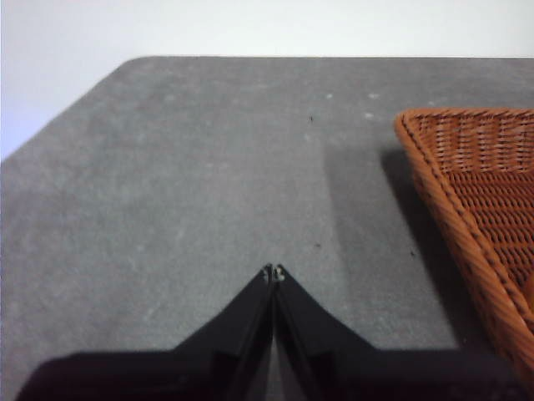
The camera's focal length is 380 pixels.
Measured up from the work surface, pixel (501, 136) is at 4.0 centimeters.
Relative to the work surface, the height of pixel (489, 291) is 5.7 centimeters.
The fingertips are 11.0 centimeters off the work surface.
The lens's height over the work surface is 20.8 centimeters.
